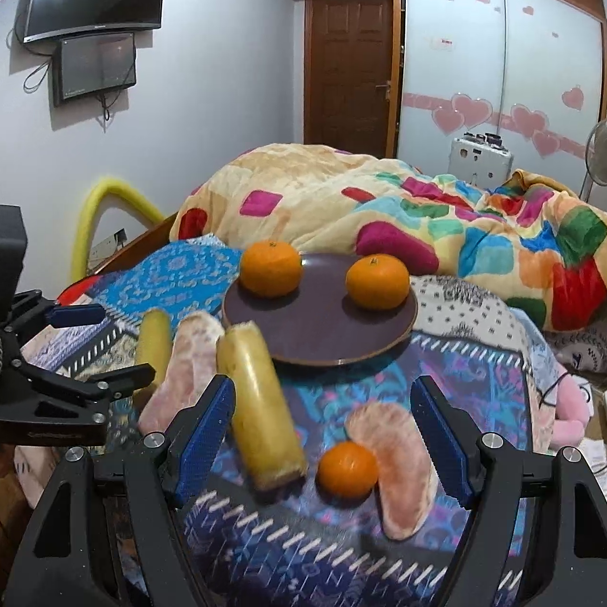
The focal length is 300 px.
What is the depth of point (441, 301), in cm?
32.0
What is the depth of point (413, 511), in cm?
13.9
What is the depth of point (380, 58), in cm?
183.4
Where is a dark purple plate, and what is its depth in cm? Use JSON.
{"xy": [325, 335], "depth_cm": 27.5}
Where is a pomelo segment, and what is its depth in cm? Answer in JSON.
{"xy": [402, 470], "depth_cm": 15.9}
